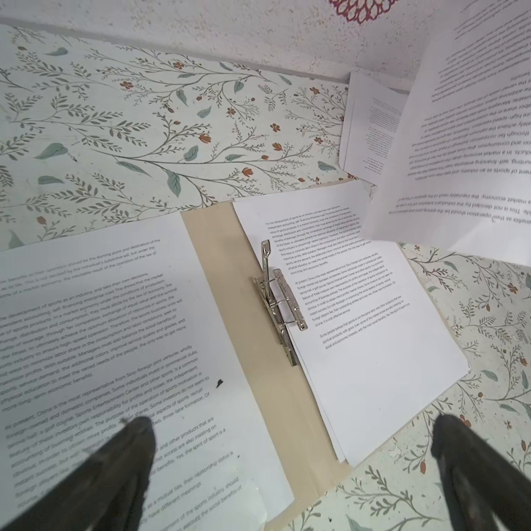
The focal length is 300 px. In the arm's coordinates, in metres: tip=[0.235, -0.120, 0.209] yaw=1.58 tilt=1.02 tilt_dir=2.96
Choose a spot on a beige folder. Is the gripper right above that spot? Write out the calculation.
Beige folder: at (313, 469)
Spot straight below the gripper: (225, 443)
Offset right in the picture: about 0.082 m
Offset up in the picture: about -0.020 m
Picture right, in the arm's axes = (cos(yaw), sin(yaw)) = (cos(1.58), sin(1.58)) = (-0.009, 1.000)
Picture up, in the arm's axes = (-sin(yaw), cos(yaw)) = (-1.000, -0.009)
Move = offset right * picture right + offset up * picture up = 0.082 * (-0.009, 1.000) + (-0.020) * (-1.000, -0.009) = (0.019, 0.082) m
Target = tip + move = (0.235, -0.120) + (0.019, 0.082) = (0.254, -0.038) m
Length of the move = sqrt(0.019^2 + 0.082^2) = 0.084 m
Lined up (within 0.02 m)? 0.084 >= 0.02, so no
